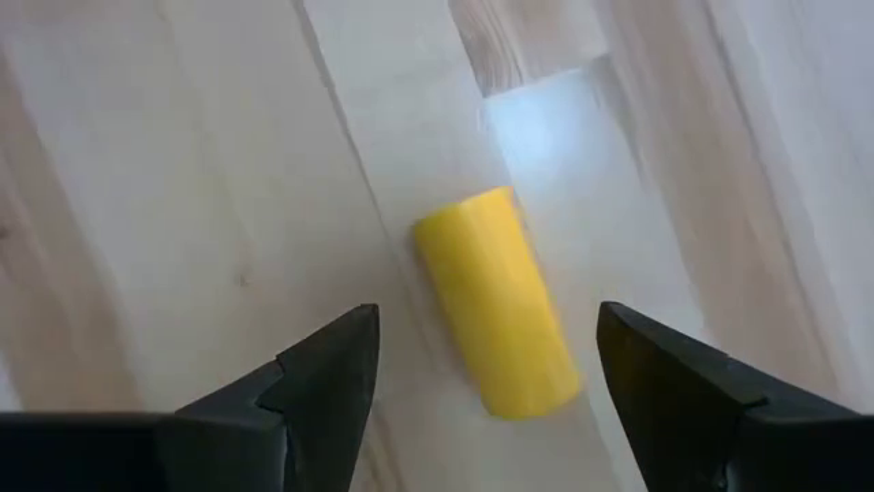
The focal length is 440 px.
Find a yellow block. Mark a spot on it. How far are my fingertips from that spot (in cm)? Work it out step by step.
Where the fingertips would meet: at (485, 324), depth ≈ 10.9 cm
Yellow block: at (497, 304), depth ≈ 11.9 cm
Ahead = object depth − fingertip depth = 11.9 − 10.9 = 1.0 cm
Right of the fingertips ≈ 0.4 cm
Down from the fingertips ≈ -0.4 cm
Straight-line distance = √(ahead² + right² + down²) = √(1.0² + 0.4² + (-0.4)²) = 1.1 cm
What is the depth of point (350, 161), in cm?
14.4
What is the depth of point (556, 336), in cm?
12.6
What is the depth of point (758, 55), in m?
0.142
